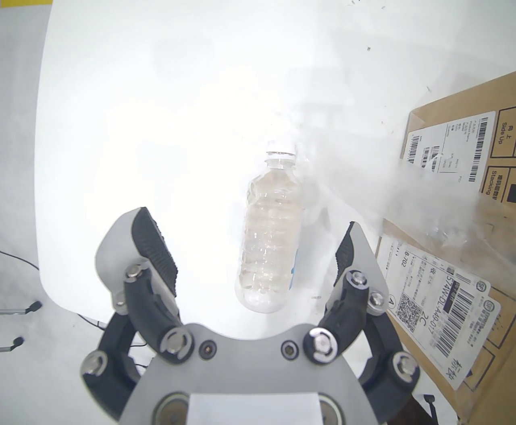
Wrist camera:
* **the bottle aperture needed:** 5.6 centimeters
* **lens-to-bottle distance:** 18.0 centimeters
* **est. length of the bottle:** 17.6 centimeters
